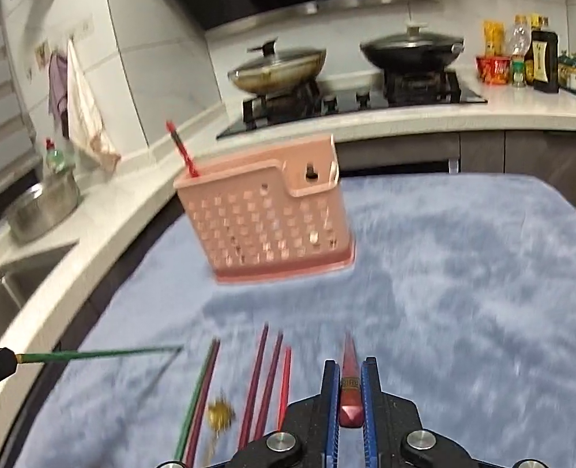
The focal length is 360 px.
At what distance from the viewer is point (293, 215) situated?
394 mm

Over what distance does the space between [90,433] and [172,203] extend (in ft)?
1.962

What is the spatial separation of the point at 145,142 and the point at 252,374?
2.755 feet

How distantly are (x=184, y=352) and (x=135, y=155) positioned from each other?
776mm

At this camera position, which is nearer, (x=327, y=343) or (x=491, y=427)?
(x=491, y=427)

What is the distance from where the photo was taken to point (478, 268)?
337 mm

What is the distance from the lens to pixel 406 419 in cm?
7.5

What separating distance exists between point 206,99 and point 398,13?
78.8cm

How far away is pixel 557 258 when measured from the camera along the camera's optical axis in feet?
1.025

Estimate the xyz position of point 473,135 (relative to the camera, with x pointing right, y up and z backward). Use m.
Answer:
(0.437, 0.256, -0.766)

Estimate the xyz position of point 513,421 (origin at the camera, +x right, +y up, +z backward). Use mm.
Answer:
(159, -133, -192)

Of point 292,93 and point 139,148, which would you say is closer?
point 139,148

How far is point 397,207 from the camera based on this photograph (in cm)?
49.9

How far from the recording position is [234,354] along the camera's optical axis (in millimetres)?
344

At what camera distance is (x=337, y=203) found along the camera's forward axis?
1.275 feet

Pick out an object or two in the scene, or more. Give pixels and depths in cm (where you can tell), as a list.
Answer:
- dark red chopstick (350, 395)
- blue cloth (494, 312): 28.3 cm

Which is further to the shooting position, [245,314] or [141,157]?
[141,157]

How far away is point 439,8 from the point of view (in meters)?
1.061
